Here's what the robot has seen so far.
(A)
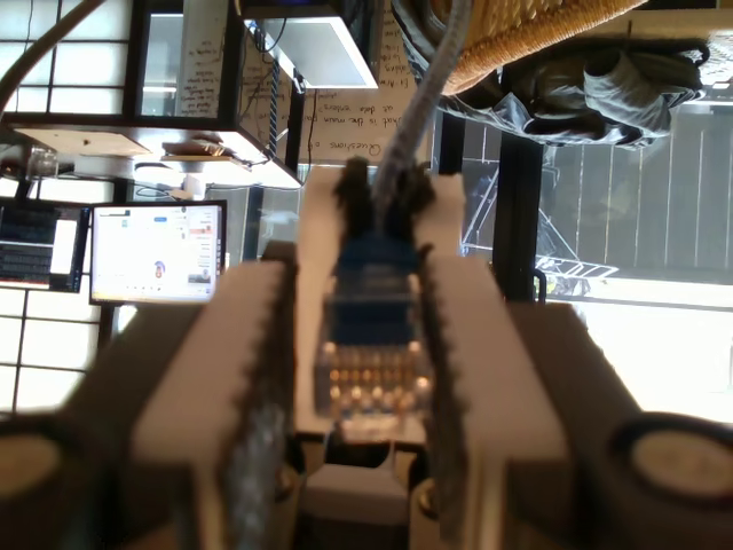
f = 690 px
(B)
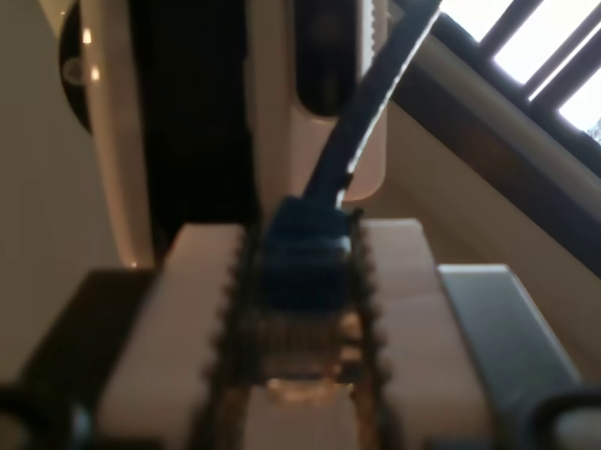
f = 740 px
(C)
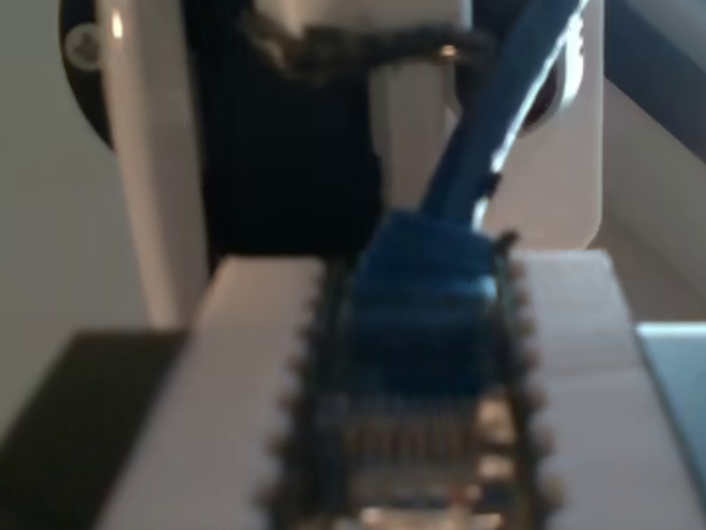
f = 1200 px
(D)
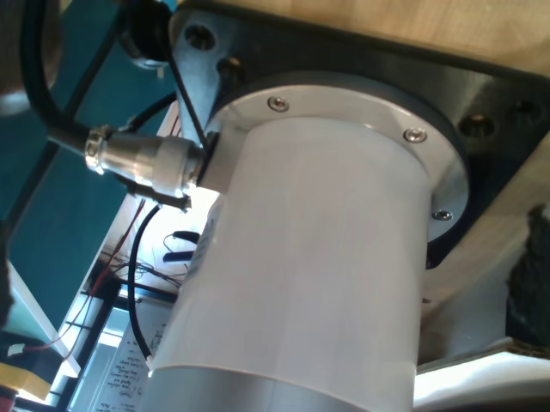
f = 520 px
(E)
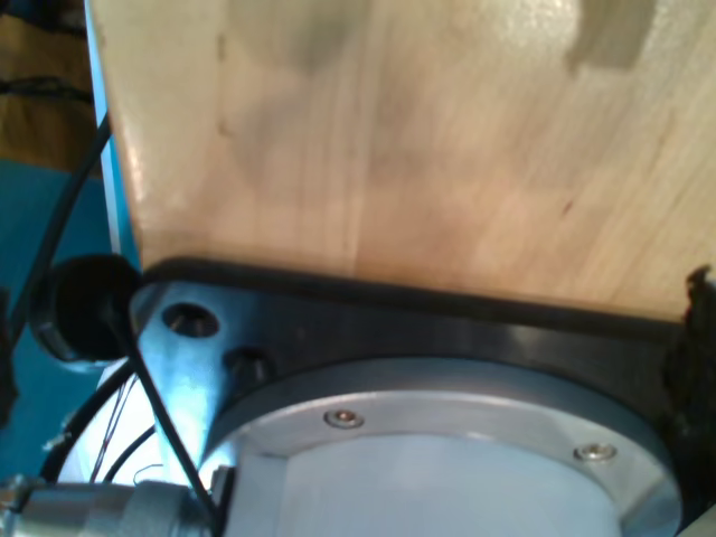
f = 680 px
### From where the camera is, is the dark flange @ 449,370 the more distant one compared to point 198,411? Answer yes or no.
No

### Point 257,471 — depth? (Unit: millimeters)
153mm

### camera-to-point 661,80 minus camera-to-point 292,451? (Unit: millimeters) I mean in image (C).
2784mm

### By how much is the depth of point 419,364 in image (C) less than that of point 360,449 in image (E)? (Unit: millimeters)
34mm

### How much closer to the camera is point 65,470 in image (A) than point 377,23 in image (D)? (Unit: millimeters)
115mm

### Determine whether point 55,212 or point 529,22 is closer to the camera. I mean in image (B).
Point 55,212

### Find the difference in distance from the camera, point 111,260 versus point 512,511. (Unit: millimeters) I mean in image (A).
2096mm

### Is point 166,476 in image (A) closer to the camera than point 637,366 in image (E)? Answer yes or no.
Yes

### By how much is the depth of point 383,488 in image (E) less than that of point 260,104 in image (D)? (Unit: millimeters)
73mm

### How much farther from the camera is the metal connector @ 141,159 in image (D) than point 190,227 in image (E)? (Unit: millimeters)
87mm

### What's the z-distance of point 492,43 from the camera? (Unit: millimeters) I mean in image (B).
3289mm

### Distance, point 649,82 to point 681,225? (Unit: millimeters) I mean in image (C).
357mm

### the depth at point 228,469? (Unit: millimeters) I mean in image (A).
71mm

